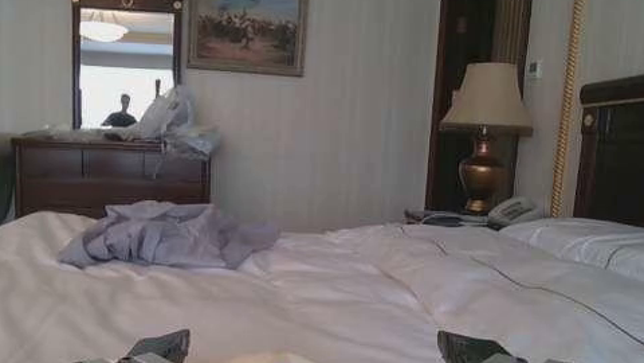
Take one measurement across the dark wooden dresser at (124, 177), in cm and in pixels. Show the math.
Actual size ≈ 111.6 cm
Opposite edges: (16, 175), (208, 179)
Size in pixels = √((208 - 16)² + (179 - 175)²) = 192 px
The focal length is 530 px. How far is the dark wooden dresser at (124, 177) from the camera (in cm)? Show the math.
Distance from the camera = focal length × actual size / size in pixels = 530 × 111.6 / 192 = 308.1 cm
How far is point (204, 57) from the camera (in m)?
3.561
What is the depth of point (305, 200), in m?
3.779
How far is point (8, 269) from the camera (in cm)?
107.3
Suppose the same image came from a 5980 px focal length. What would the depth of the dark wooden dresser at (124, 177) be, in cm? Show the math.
Distance from the camera = focal length × actual size / size in pixels = 5980 × 111.6 / 192 = 3475.9 cm
